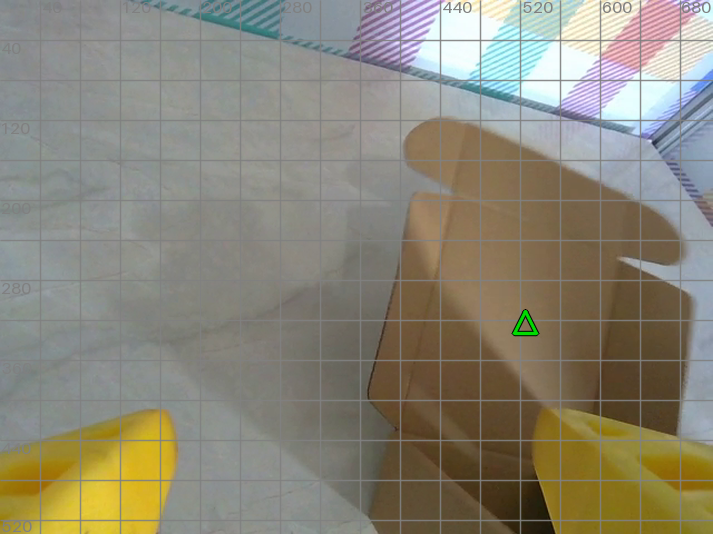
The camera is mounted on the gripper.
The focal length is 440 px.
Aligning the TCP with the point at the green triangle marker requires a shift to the right.
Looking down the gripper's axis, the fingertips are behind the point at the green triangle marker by 17.3 cm.
